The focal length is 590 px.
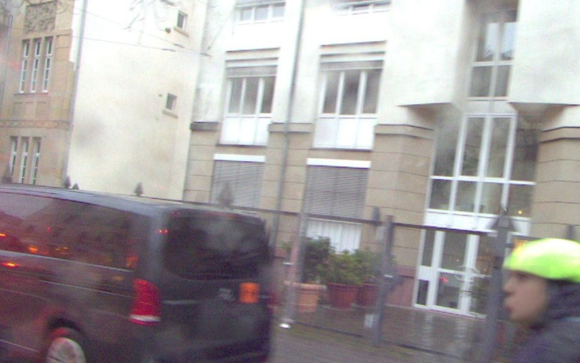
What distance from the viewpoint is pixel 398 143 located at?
16.0m

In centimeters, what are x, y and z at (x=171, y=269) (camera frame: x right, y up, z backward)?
(-101, -73, -521)

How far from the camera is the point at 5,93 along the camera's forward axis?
92.3 feet

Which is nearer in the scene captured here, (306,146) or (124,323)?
(124,323)

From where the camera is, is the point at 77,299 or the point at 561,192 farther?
the point at 561,192

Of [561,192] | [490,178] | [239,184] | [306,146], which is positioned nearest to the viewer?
[561,192]

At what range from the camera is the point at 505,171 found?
1458 centimetres

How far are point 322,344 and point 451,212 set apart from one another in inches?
298

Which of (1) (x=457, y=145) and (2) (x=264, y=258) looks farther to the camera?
(1) (x=457, y=145)

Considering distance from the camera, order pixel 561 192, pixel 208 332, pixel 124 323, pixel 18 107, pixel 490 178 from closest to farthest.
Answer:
pixel 124 323 → pixel 208 332 → pixel 561 192 → pixel 490 178 → pixel 18 107

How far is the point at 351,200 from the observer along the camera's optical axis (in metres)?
16.7

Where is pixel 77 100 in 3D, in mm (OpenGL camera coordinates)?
(-8537, 3063, -25975)

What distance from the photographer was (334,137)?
17596 millimetres

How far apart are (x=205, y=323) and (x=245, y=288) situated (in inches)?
20.5

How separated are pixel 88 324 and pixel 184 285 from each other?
96cm

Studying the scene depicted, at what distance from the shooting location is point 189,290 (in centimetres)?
528

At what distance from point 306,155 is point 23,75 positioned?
15861 millimetres

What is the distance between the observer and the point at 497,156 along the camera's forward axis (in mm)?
16399

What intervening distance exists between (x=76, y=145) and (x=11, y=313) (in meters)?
21.1

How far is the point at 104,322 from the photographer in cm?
517

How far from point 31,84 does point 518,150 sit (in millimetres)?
20326

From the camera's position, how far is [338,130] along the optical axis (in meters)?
17.5

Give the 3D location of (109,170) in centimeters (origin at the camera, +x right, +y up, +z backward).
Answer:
(-774, 38, -2720)
